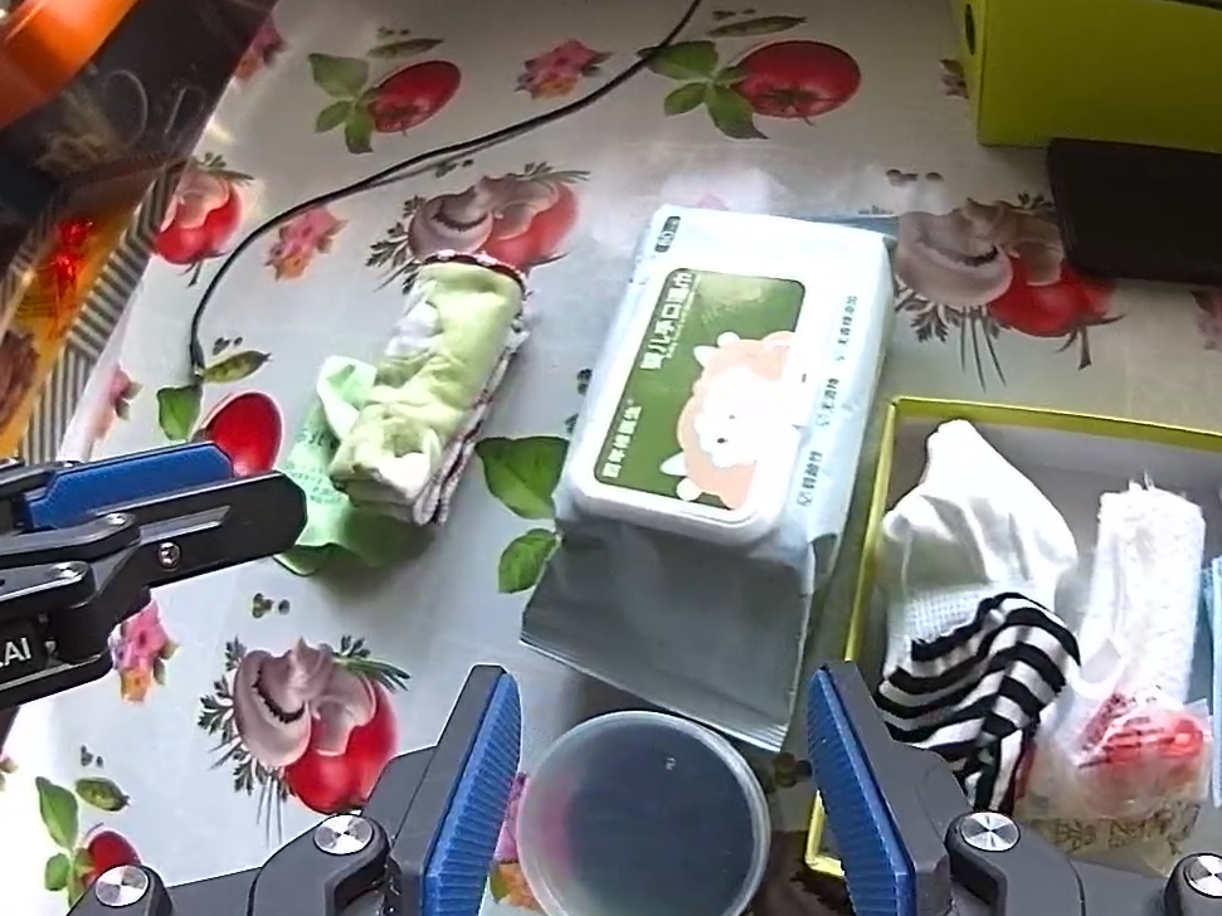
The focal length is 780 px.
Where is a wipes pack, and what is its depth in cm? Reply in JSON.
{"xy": [705, 488], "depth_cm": 21.8}
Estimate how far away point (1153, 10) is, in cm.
21.9
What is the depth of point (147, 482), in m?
0.175
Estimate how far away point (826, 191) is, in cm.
33.0
